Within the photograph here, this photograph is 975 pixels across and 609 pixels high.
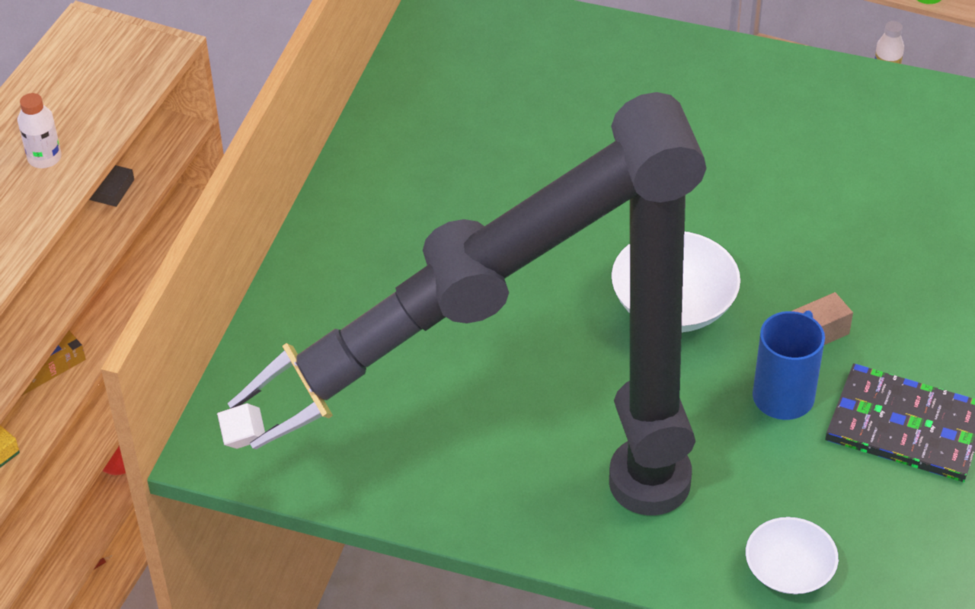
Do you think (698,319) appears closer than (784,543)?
No

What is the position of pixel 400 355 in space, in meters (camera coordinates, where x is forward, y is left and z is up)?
(2.608, 0.110, -0.065)

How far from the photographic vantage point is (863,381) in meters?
2.551

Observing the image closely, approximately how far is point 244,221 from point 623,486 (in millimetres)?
596

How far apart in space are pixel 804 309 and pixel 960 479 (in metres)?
0.292

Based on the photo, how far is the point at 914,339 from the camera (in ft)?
8.577

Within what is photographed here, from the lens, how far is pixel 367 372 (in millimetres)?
2591

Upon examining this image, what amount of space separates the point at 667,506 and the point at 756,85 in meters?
0.762

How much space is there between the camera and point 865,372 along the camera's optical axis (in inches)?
100.81

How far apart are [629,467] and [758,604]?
219 mm

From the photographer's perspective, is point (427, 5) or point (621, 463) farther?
point (427, 5)

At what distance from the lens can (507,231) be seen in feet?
6.912

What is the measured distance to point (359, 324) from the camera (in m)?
2.168

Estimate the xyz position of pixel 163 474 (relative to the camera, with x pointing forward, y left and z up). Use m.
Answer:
(2.490, 0.389, -0.205)

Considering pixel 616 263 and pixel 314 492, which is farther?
pixel 616 263

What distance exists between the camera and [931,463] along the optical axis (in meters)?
2.466

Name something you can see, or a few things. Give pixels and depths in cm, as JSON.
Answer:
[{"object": "book", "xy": [905, 422], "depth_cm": 250.8}, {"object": "cube", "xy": [241, 425], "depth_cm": 219.2}]

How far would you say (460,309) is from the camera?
2.148m
